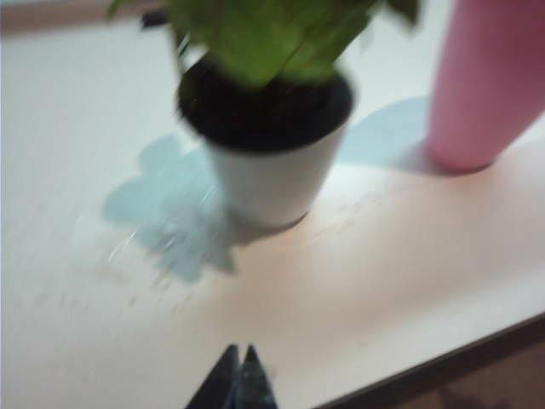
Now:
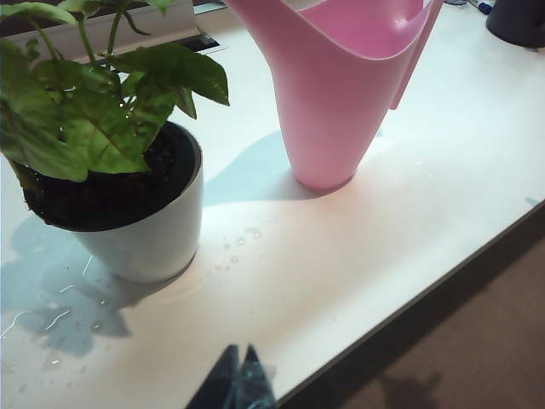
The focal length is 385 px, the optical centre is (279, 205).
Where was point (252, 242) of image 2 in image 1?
[371, 209]
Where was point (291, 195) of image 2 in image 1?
[418, 169]
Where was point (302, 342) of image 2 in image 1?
[418, 326]
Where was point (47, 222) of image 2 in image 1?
[197, 133]
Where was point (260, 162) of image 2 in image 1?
[386, 128]
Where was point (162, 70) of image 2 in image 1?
out of view
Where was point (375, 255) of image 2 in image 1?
[511, 251]
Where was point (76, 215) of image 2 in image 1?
[224, 134]
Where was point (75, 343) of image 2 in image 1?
[185, 269]
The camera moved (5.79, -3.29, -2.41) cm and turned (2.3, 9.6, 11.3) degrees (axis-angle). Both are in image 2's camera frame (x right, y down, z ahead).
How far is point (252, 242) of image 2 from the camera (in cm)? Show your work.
Same point in image 1: (371, 209)
Lens distortion: small
With the camera's turn undone = (371, 209) rotated by (-2.3, -9.6, -11.3) degrees = (306, 213)
Parallax in x = 306 − 252 = 54 px
Pixels from centre = 306 − 279 = 27 px
Depth = (focal length × move right − pixels from centre × move ahead) ÷ parallax = (385 × 5.79 − 27 × (-2.41)) ÷ 54 = (2229.15 − (-65.07)) ÷ 54 = 2294.22 ÷ 54 = 42.5 cm
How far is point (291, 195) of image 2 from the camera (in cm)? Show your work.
Same point in image 1: (418, 169)
Lens distortion: small
With the camera's turn undone = (418, 169) rotated by (-2.3, -9.6, -11.3) degrees = (341, 167)
Parallax in x = 341 − 291 = 50 px
Pixels from centre = 341 − 279 = 62 px
Depth = (focal length × move right − pixels from centre × move ahead) ÷ parallax = (385 × 5.79 − 62 × (-2.41)) ÷ 50 = (2229.15 − (-149.42)) ÷ 50 = 2378.57 ÷ 50 = 47.6 cm
